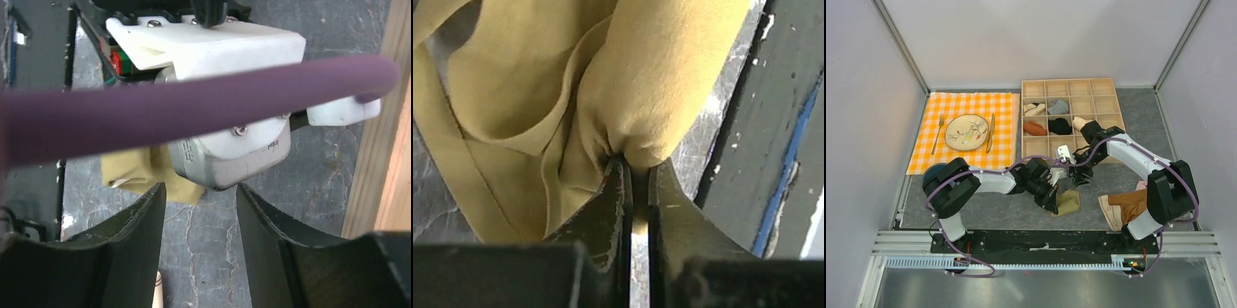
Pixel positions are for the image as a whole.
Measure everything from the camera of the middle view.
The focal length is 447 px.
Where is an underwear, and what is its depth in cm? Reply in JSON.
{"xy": [555, 8], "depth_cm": 12.8}
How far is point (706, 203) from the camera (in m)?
0.208
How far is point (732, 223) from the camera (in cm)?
22.6
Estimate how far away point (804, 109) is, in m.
0.250
